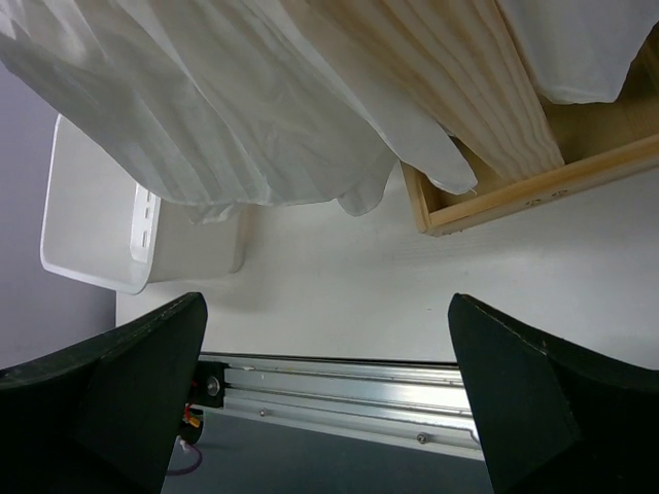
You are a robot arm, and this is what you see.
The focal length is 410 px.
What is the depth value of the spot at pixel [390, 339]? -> 47.5 cm
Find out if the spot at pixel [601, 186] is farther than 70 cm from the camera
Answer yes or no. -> no
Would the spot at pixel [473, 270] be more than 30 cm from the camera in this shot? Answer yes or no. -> yes
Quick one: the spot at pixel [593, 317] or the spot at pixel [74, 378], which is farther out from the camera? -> the spot at pixel [593, 317]
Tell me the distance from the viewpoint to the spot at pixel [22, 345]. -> 74.7 cm
